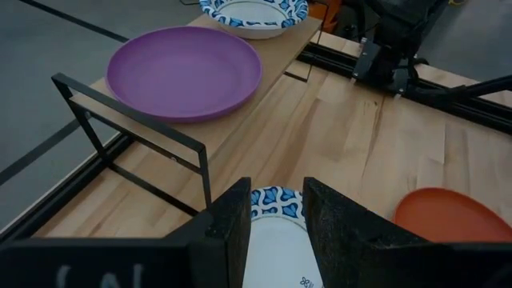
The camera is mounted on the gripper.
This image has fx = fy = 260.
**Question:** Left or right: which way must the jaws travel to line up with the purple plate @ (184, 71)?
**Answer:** left

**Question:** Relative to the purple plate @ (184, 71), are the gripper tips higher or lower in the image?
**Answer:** lower

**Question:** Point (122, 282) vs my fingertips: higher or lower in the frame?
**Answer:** lower

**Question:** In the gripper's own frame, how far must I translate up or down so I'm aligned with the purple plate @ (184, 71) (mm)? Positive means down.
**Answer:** -30

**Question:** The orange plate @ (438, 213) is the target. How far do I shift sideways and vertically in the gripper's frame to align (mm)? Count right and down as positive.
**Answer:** [291, 196]

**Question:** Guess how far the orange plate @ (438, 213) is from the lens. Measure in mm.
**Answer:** 430

